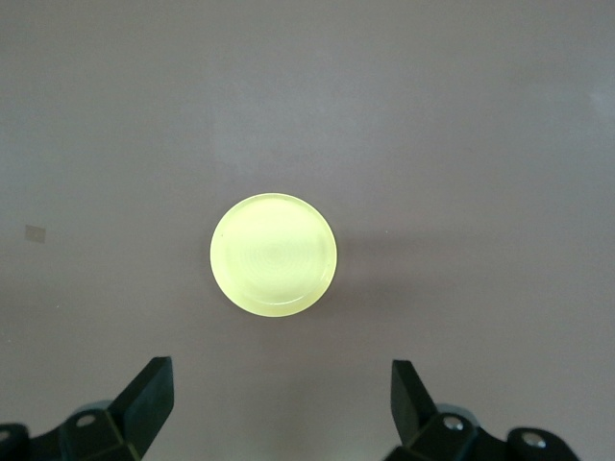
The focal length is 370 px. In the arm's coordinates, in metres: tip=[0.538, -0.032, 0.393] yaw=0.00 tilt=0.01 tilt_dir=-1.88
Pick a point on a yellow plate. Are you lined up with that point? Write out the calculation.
Yellow plate: at (272, 252)
Where the gripper would land: (301, 238)
Offset right in the image ≈ -0.044 m
Offset up in the image ≈ -0.021 m
Image right, in the arm's axes = (cos(yaw), sin(yaw)) = (cos(0.00), sin(0.00)) = (1.000, 0.000)
Image up, in the arm's axes = (-sin(yaw), cos(yaw)) = (0.000, 1.000)
Move = offset right * image right + offset up * image up = -0.044 * (1.000, 0.000) + (-0.021) * (0.000, 1.000) = (-0.044, -0.021) m
Goal = tip + move = (0.538, -0.032) + (-0.044, -0.021) = (0.494, -0.053) m
Length of the move = sqrt((-0.044)^2 + (-0.021)^2) = 0.049 m
Lined up (within 0.02 m)? 0.049 >= 0.02, so no
